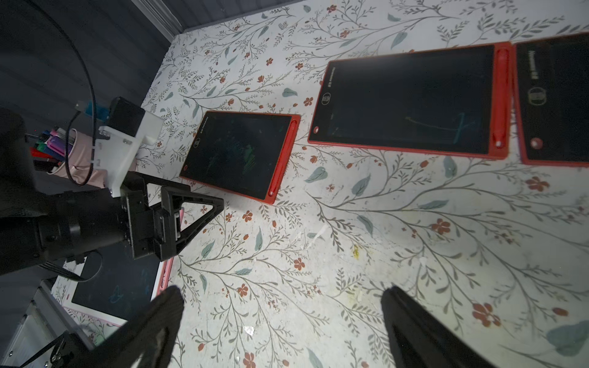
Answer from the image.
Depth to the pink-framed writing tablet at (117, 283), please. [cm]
38.0

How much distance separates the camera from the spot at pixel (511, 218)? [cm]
19.7

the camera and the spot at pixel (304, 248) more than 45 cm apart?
No.

